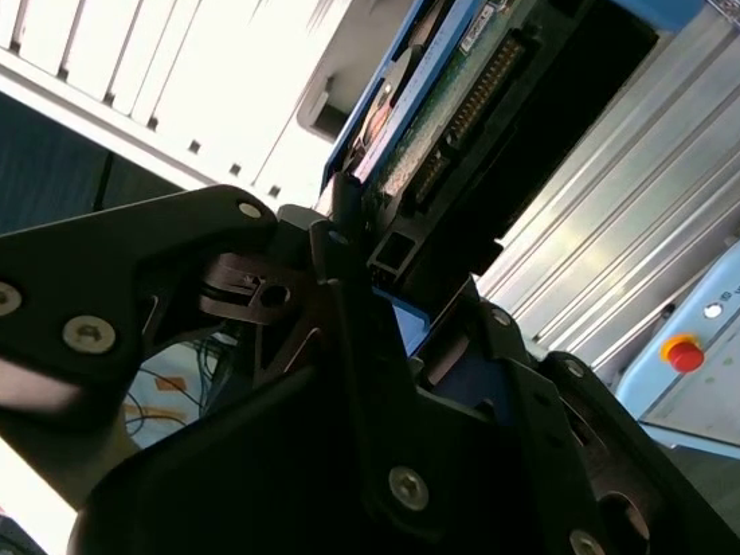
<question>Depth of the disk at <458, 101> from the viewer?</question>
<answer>11.5 cm</answer>
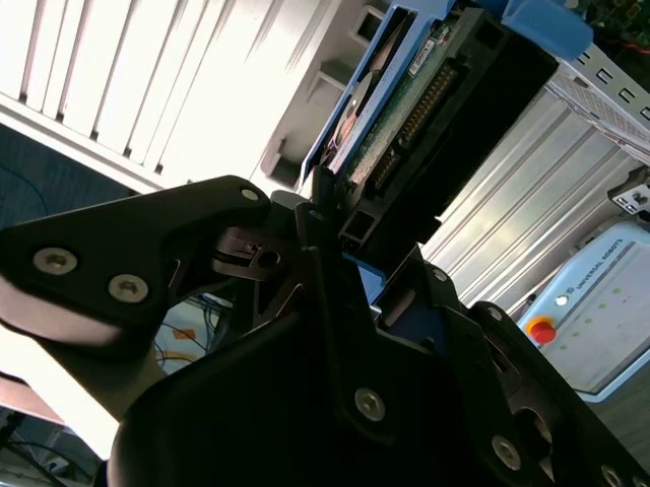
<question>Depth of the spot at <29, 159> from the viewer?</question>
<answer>137.4 cm</answer>
